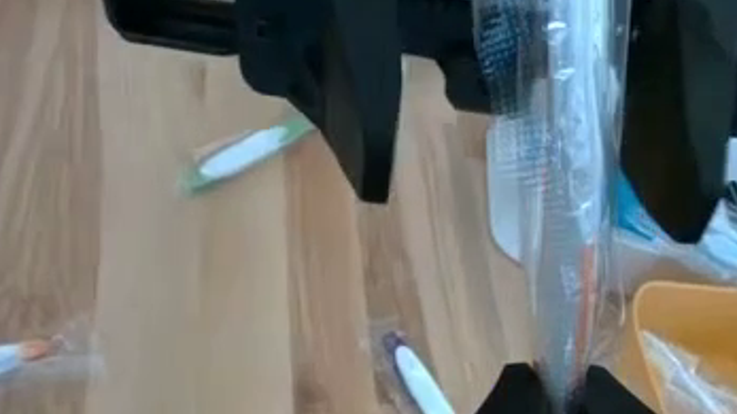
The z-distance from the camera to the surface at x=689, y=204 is 9.9 centimetres.
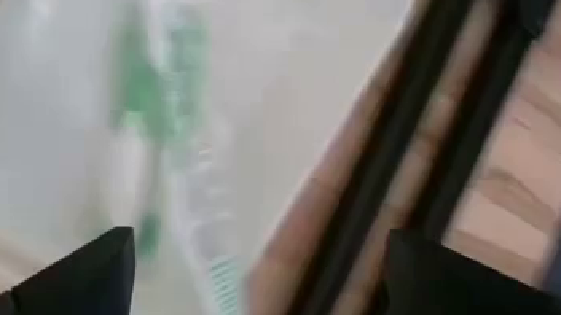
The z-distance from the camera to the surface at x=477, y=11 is 34.8 centimetres.
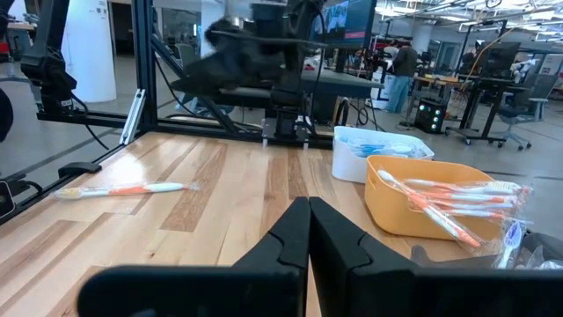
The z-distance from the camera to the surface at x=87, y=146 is 274.9 centimetres.
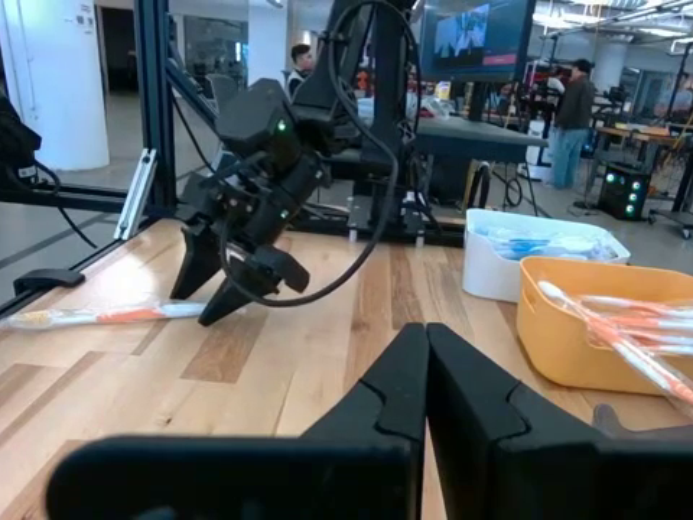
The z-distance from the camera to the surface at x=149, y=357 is 41.5 centimetres.
